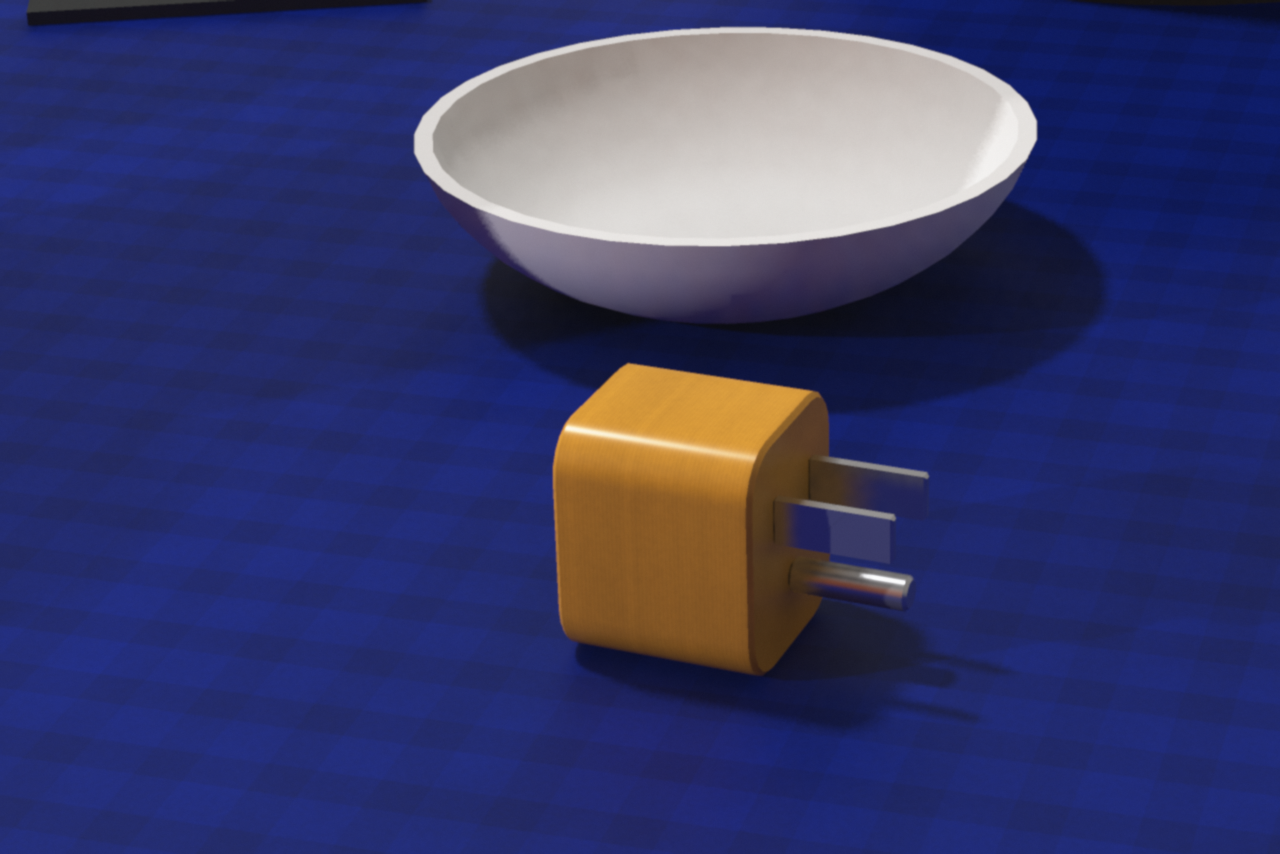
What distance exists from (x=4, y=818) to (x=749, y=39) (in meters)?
0.237

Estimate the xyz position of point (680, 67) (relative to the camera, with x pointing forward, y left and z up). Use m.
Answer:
(0.590, -0.007, 0.064)

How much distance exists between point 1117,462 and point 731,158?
12.4 cm

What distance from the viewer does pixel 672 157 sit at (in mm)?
584

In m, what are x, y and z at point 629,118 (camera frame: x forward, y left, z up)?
(0.586, 0.002, 0.054)

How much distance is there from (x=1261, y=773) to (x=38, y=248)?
256mm

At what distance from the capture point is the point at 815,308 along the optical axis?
0.523m

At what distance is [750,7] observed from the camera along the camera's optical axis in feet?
2.235

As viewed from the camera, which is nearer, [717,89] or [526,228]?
[526,228]

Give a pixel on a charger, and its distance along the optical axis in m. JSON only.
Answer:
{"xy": [716, 519], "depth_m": 0.420}

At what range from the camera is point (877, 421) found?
50.2cm

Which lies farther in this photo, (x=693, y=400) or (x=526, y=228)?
(x=526, y=228)

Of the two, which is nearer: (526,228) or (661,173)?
(526,228)

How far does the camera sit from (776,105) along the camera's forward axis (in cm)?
58.8

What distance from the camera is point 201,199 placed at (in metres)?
0.594

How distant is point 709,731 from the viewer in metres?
0.421

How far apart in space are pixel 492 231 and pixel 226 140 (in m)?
0.117

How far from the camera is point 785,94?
0.588 metres
